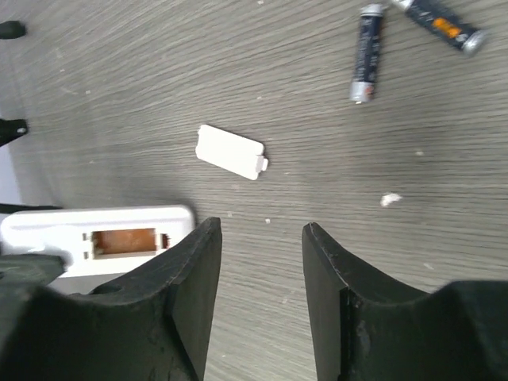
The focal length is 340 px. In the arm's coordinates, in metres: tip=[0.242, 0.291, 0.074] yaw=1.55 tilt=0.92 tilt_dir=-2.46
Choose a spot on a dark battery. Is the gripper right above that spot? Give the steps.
Dark battery: at (363, 86)
Where the gripper would land: (331, 203)
Gap right in the picture ≈ 0.019 m
Gap up in the picture ≈ 0.061 m
Picture right, in the arm's axes = (cos(yaw), sin(yaw)) = (cos(1.55), sin(1.55)) = (0.021, 1.000)
Picture up, in the arm's axes = (-sin(yaw), cos(yaw)) = (-1.000, 0.021)
Move = gap right * picture right + gap up * picture up = 0.019 * (0.021, 1.000) + 0.061 * (-1.000, 0.021) = (-0.061, 0.020) m
Target = tip + move = (0.242, 0.291) + (-0.061, 0.020) = (0.181, 0.311) m
Length of the move = sqrt((-0.061)^2 + 0.020^2) = 0.064 m
Lined up (within 0.02 m)? 0.064 >= 0.02, so no
